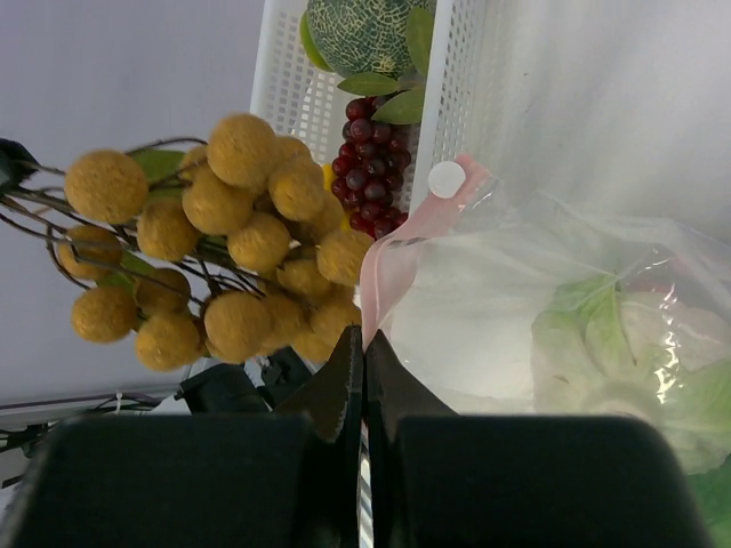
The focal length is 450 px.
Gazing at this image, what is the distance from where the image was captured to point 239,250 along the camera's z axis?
0.171m

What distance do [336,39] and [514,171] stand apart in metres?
0.195

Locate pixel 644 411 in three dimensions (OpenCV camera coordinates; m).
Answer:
(0.172, 0.083, 0.277)

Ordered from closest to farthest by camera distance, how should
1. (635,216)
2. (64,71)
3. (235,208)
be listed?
1. (235,208)
2. (635,216)
3. (64,71)

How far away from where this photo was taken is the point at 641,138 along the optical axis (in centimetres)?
31.3

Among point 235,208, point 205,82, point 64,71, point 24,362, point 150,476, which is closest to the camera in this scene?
point 150,476

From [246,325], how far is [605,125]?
0.306 metres

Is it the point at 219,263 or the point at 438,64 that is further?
the point at 438,64

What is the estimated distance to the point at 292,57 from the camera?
507mm

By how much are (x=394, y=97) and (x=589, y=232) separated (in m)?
0.214

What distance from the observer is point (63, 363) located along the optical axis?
0.670 meters

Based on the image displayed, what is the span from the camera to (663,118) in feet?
1.000

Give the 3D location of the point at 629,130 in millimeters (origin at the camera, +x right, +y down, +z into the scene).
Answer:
(187, -107, 319)

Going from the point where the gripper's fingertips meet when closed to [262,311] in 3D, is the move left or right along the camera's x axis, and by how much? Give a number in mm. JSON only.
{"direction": "left", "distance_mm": 40}

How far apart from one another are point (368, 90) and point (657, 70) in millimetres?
234

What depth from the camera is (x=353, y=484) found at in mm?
58

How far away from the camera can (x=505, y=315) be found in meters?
0.383

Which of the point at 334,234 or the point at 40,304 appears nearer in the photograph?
the point at 334,234

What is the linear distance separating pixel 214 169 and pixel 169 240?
33 mm

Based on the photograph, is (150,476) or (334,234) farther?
(334,234)

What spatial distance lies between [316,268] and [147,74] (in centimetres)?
49.1

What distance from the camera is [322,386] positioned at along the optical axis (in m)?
0.094

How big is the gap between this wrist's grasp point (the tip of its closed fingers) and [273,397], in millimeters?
372

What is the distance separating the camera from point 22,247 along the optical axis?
1.812 feet

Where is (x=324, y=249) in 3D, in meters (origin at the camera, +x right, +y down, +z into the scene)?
(-0.017, -0.011, 0.172)

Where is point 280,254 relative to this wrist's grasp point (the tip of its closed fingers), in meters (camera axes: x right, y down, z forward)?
(-0.034, -0.029, 0.027)

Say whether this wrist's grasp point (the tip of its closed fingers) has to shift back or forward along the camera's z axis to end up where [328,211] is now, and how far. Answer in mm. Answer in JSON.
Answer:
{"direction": "forward", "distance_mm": 35}
